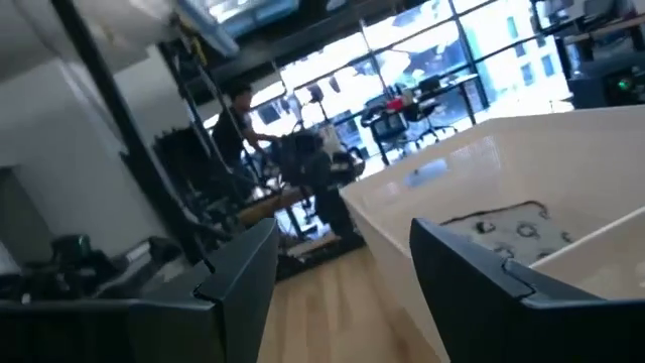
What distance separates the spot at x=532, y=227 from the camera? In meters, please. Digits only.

0.49

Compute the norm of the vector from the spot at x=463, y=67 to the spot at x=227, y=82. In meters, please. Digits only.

3.28

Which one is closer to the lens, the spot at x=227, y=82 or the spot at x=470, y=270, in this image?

spot at x=470, y=270

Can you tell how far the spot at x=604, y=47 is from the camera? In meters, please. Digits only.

3.53

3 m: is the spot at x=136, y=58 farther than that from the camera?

yes

